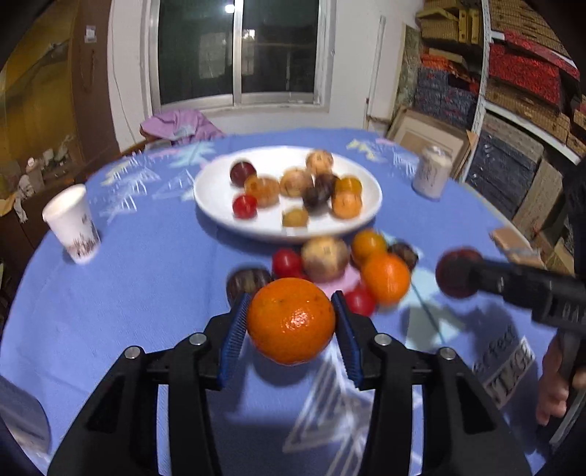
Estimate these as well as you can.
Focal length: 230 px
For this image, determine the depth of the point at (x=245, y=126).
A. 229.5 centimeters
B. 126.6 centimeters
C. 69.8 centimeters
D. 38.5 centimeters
B
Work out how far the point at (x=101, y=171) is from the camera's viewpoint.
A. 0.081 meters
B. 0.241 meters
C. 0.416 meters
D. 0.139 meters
C
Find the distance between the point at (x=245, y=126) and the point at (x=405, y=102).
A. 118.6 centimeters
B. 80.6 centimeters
A
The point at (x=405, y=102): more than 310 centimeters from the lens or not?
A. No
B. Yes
A
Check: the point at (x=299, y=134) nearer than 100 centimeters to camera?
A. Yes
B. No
A
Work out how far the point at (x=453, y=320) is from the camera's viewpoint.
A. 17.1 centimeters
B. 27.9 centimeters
A
